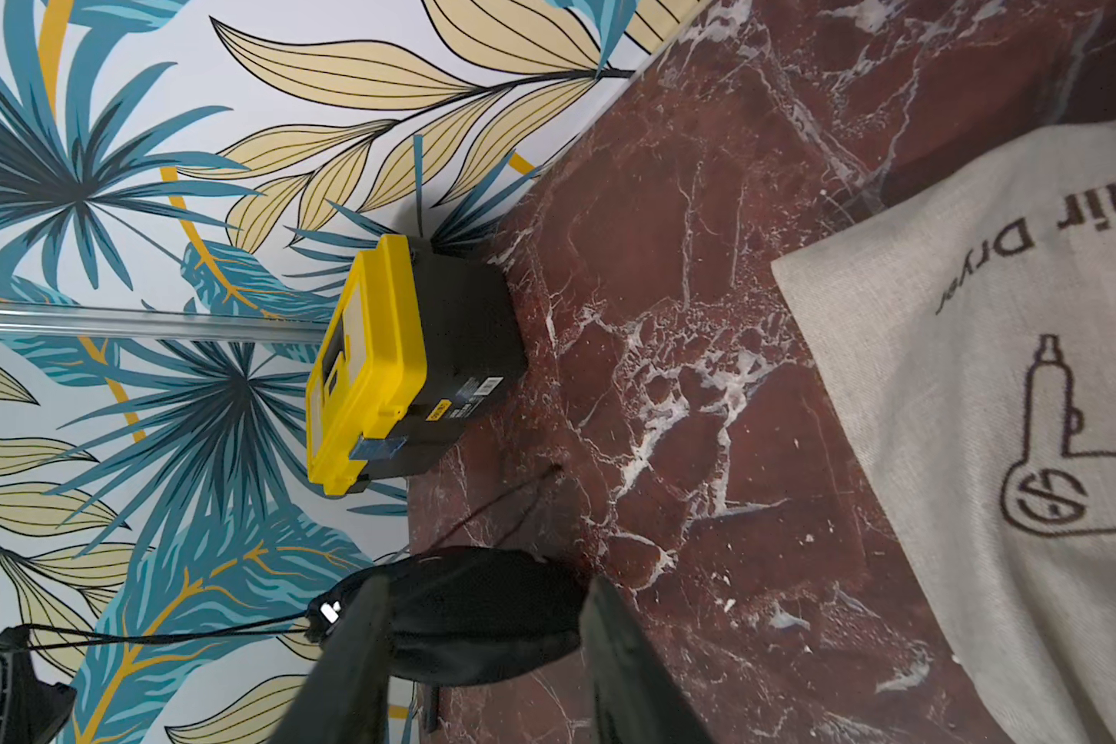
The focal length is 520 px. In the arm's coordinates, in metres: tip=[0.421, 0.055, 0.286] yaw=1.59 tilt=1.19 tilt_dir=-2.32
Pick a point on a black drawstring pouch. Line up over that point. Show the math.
Black drawstring pouch: pixel (487, 608)
Going straight down, the gripper lands at: (958, 531)
Error right in the picture ≈ -0.326 m
Error up in the picture ≈ -0.097 m
Picture right, in the arm's axes = (cos(yaw), sin(yaw)) = (cos(1.59), sin(1.59)) = (-0.019, 1.000)
Picture up, in the arm's axes = (-sin(yaw), cos(yaw)) = (-1.000, -0.019)
Move = error right × picture right + error up × picture up = -0.326 × (-0.019, 1.000) + (-0.097) × (-1.000, -0.019) = (0.103, -0.324) m
New position = tip + move = (0.421, 0.055) + (0.103, -0.324) = (0.524, -0.269) m
Length of the move = √(0.103² + (-0.324)²) = 0.340 m
Lined up already (within 0.02 m)? 0.340 ≥ 0.02, so no
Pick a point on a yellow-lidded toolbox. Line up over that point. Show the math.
Yellow-lidded toolbox: pixel (420, 355)
Going straight down, the gripper lands at: (958, 531)
Error right in the picture ≈ -0.374 m
Error up in the picture ≈ 0.105 m
Picture right, in the arm's axes = (cos(yaw), sin(yaw)) = (cos(1.59), sin(1.59)) = (-0.019, 1.000)
Picture up, in the arm's axes = (-sin(yaw), cos(yaw)) = (-1.000, -0.019)
Move = error right × picture right + error up × picture up = -0.374 × (-0.019, 1.000) + 0.105 × (-1.000, -0.019) = (-0.098, -0.376) m
New position = tip + move = (0.421, 0.055) + (-0.098, -0.376) = (0.323, -0.321) m
Length of the move = √((-0.098)² + (-0.376)²) = 0.389 m
Lined up already (within 0.02 m)? 0.389 ≥ 0.02, so no
